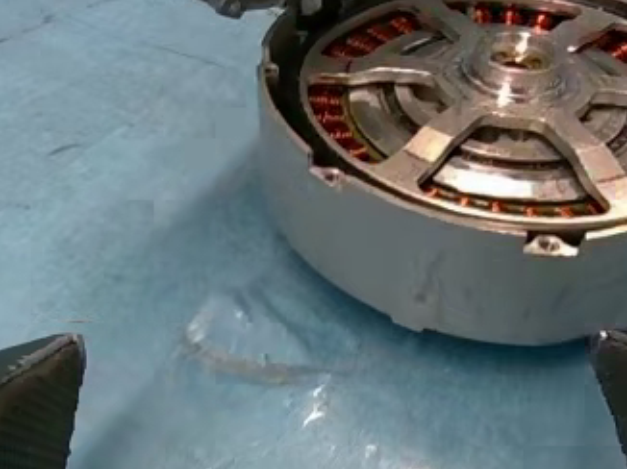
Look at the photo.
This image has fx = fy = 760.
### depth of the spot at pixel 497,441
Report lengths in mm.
121 millimeters

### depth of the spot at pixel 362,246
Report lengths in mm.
121 millimeters

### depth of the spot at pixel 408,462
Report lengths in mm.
117 millimeters

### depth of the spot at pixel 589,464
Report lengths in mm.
119 millimeters

